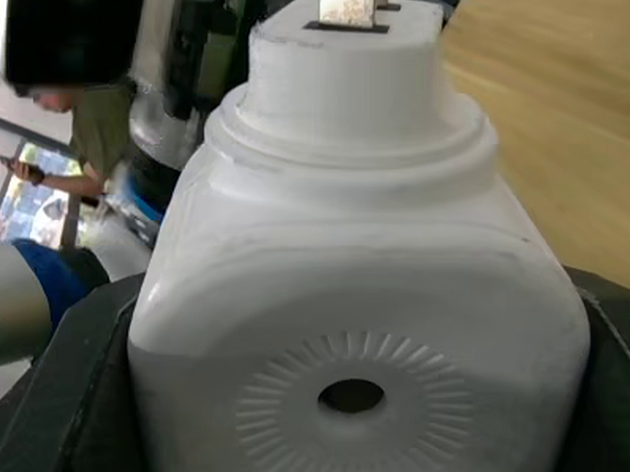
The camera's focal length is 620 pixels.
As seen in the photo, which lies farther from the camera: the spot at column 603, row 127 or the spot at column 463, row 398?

The spot at column 603, row 127

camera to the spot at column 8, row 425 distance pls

6.3 centimeters

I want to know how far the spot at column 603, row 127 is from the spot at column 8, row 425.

40.2 centimeters

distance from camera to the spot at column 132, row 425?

7.8 centimeters

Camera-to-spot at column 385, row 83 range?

6.9 centimeters

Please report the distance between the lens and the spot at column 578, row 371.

7.5 centimeters

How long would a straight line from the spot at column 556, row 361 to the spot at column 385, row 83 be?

3.8 centimeters

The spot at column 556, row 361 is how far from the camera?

7.4 centimeters

